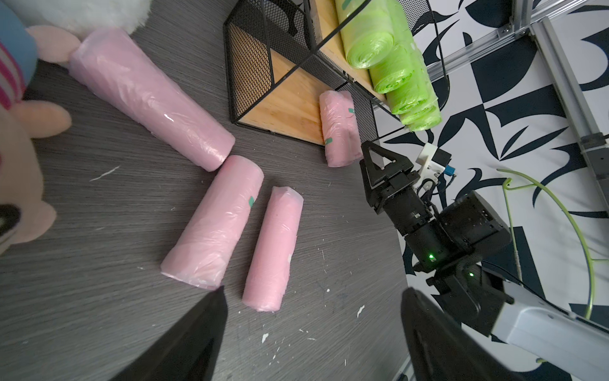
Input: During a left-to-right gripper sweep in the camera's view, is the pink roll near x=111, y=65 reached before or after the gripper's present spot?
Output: Before
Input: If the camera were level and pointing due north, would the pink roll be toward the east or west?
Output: West
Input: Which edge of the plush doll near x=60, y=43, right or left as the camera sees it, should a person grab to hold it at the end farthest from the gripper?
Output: Left
